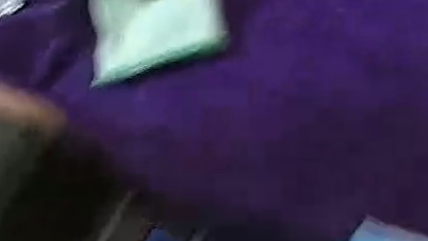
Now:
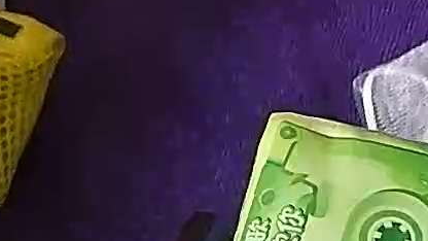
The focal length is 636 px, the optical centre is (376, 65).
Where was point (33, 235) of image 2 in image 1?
[243, 134]
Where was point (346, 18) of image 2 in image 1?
out of view
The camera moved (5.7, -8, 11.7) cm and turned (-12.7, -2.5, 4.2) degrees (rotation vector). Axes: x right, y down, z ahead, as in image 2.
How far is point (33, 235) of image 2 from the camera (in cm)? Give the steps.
In image 1: (243, 134)
Lens distortion: too large to triangulate
Estimated depth ≈ 16.8 cm
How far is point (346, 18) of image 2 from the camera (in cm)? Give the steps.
In image 1: out of view, so can't triangulate
Estimated depth ≈ 17.8 cm
